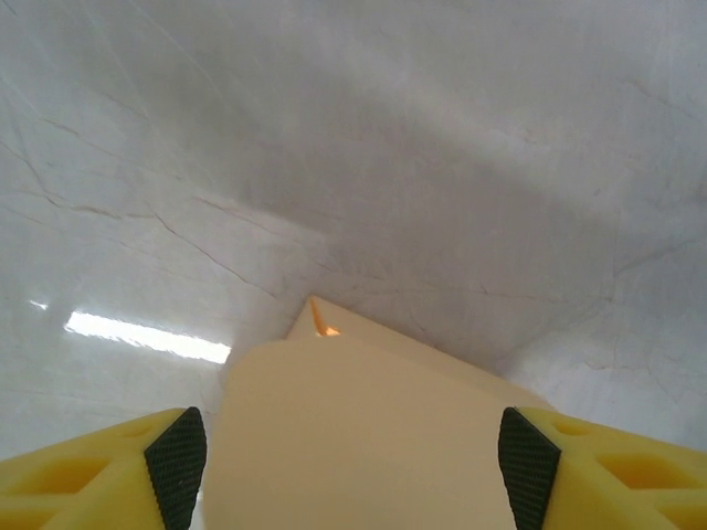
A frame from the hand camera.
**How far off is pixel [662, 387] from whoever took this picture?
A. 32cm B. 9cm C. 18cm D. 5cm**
A.

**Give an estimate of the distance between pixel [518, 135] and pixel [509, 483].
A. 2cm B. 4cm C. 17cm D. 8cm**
C.

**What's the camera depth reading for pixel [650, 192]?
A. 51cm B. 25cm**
B.

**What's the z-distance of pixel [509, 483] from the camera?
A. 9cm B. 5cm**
A.

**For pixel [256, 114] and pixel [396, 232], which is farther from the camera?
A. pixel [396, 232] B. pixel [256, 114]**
A.

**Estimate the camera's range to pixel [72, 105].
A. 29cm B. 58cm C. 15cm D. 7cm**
C.

